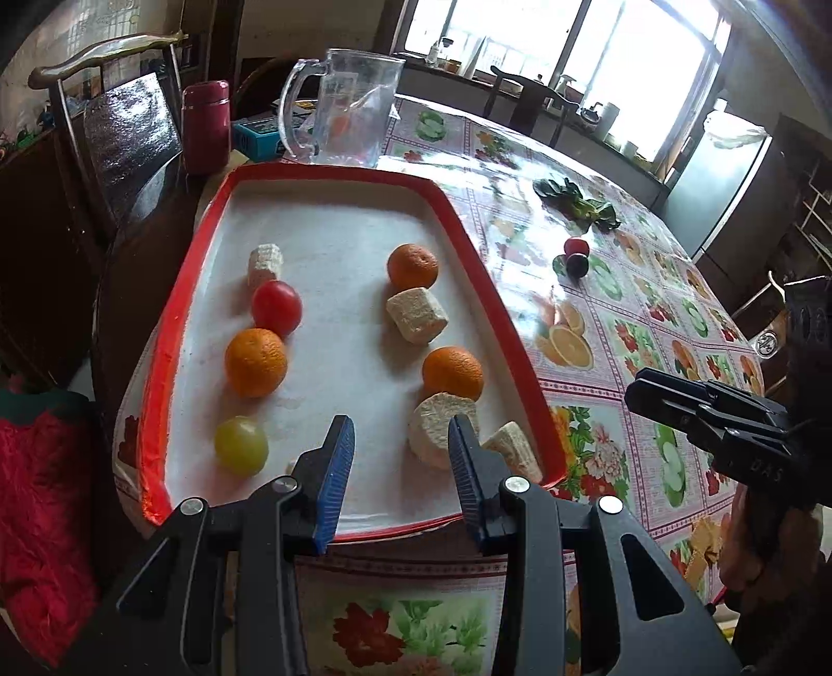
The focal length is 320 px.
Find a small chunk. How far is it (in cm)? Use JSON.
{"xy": [417, 313], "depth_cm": 18.9}
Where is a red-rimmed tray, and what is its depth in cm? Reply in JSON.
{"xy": [336, 224], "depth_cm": 26.1}
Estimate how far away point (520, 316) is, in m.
0.251
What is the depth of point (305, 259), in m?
0.227
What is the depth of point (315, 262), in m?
0.228
